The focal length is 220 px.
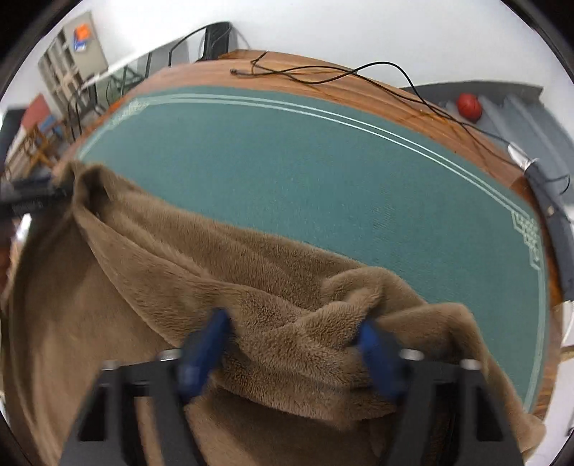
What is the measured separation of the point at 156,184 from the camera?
0.170 m

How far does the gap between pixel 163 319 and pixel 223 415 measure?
0.208 ft

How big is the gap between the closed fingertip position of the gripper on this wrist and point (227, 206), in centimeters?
8.9

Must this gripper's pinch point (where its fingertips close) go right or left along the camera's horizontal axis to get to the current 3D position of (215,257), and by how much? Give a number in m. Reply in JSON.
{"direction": "left", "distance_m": 0.045}

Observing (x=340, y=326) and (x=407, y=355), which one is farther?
(x=340, y=326)

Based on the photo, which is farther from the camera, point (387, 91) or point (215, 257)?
point (387, 91)

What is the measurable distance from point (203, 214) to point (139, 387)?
0.128 meters

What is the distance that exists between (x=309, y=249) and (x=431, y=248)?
103 millimetres

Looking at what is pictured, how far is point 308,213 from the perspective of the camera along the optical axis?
0.515 ft

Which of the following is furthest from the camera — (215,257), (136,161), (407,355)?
(136,161)

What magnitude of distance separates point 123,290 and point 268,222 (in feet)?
0.363

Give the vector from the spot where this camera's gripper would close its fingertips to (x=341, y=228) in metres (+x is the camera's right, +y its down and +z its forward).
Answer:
(0.036, -0.052, 0.023)

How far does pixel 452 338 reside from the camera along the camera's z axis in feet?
0.285

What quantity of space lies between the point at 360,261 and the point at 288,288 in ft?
0.183

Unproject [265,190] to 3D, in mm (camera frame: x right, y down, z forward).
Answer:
(-19, -46, 165)

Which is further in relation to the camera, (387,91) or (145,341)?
(387,91)

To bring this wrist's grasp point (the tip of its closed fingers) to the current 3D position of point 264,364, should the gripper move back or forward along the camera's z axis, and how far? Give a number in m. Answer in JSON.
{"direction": "back", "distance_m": 0.033}

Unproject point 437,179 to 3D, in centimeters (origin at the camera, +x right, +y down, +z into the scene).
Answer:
(14.9, -7.1, 17.8)

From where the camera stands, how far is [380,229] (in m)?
0.153

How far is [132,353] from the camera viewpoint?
0.103 m

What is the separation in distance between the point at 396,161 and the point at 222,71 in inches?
13.15

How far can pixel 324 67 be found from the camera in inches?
11.22

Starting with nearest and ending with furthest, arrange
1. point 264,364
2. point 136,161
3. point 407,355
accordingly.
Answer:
point 407,355, point 264,364, point 136,161

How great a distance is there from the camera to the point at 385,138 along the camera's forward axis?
197mm

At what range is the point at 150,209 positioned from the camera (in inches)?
5.55

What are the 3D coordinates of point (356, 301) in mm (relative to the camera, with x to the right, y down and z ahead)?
(34, 26, 107)

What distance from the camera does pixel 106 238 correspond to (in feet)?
0.413
